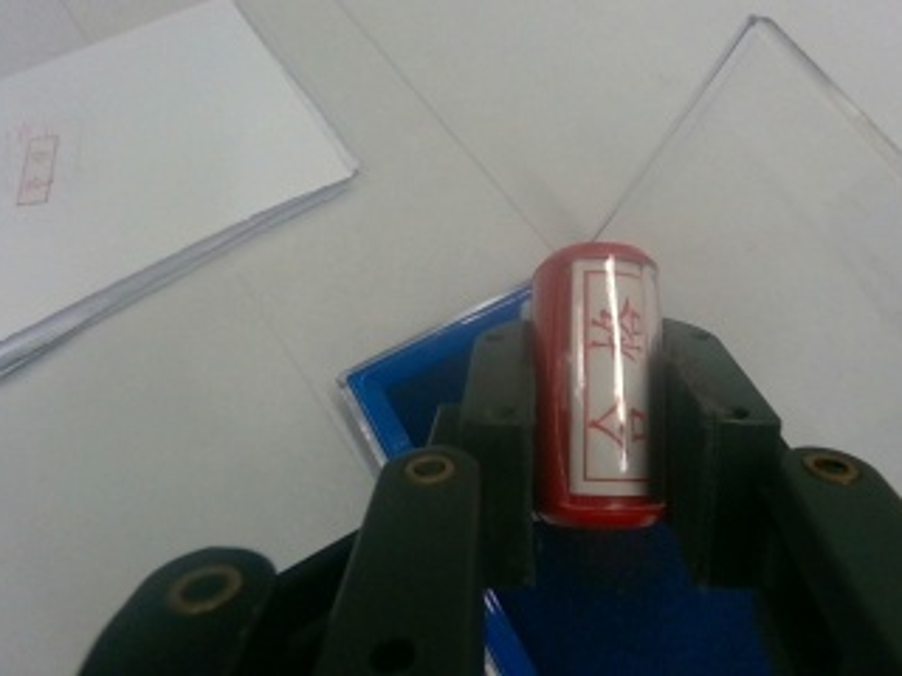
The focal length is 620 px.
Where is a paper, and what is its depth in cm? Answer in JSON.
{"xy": [145, 147], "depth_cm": 21.1}
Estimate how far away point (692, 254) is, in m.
0.217
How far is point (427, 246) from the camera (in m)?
0.210
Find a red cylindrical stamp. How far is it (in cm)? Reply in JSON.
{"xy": [598, 316], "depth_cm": 9.5}
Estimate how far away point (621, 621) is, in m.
0.156
